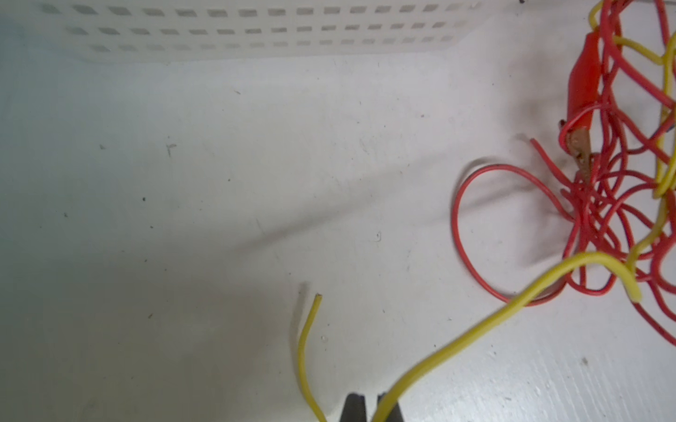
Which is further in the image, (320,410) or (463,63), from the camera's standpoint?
(463,63)

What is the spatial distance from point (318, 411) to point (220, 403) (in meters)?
0.043

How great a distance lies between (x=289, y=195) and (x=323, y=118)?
4.3 centimetres

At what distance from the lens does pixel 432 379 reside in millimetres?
145

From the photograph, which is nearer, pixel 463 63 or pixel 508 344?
pixel 508 344

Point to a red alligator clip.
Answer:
(582, 81)

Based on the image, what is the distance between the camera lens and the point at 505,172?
171 mm

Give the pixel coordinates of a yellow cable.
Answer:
[483, 329]

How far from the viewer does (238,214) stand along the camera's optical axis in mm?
155

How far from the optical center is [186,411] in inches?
5.35

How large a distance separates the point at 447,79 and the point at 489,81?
0.027 m

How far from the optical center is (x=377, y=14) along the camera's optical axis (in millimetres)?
133

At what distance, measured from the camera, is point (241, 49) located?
157 mm

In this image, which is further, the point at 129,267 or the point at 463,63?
the point at 463,63

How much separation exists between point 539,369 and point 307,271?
130 millimetres

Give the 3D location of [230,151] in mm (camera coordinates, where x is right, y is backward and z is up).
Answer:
(-51, -162, 26)

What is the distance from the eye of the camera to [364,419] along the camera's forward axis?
0.076 meters

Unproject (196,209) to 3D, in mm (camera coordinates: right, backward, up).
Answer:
(-65, -155, 0)

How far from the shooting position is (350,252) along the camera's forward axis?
0.509 feet
